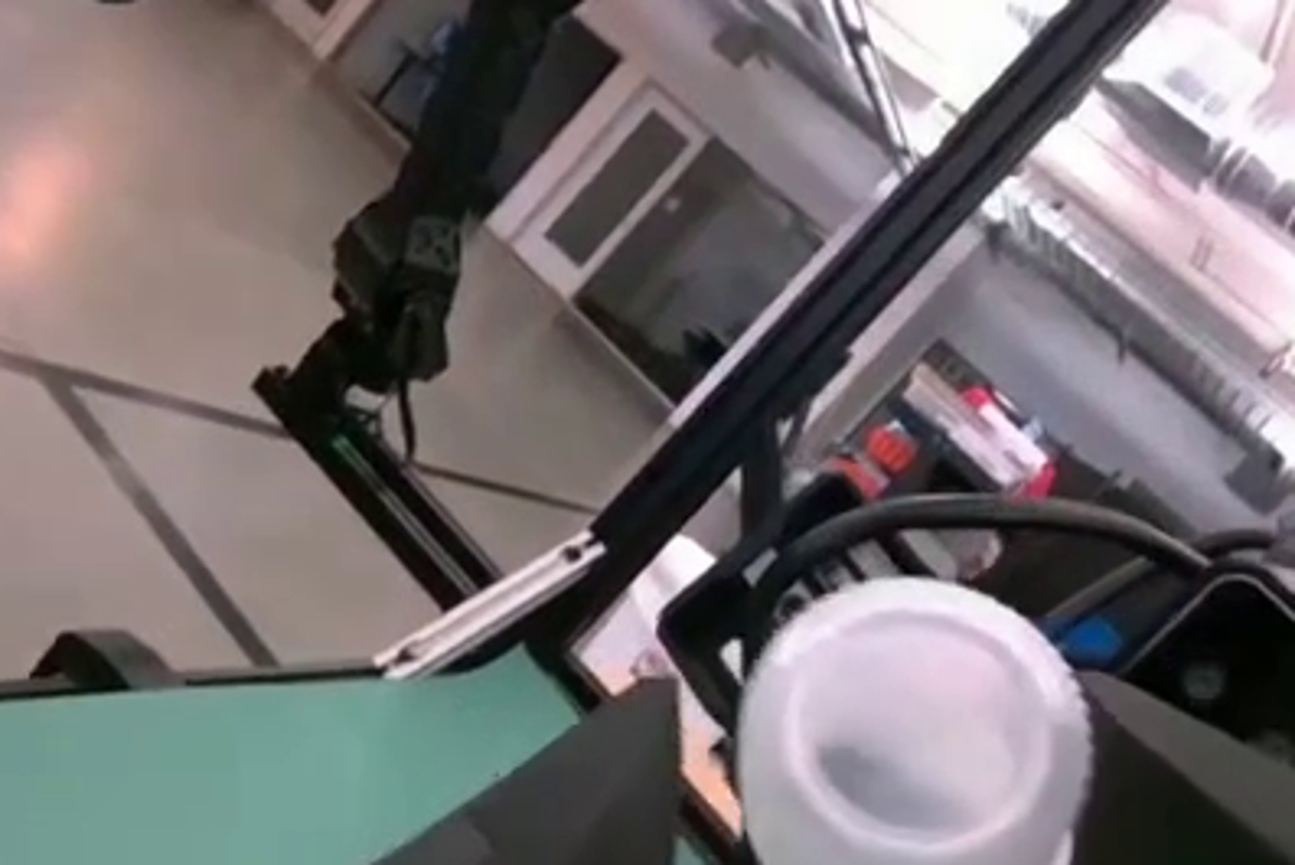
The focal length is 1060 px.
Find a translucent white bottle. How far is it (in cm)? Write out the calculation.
Position in the image: (914, 742)
Edges: (745, 806), (1081, 806)
Apparent span = 1081 - 745 = 336 px
True span ≈ 3.0 cm
Depth = focal length * true span / apparent span = 1060 * 3.0 / 336 = 9.5 cm
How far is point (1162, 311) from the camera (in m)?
4.28
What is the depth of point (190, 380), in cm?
270.1
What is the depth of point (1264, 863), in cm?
6.9
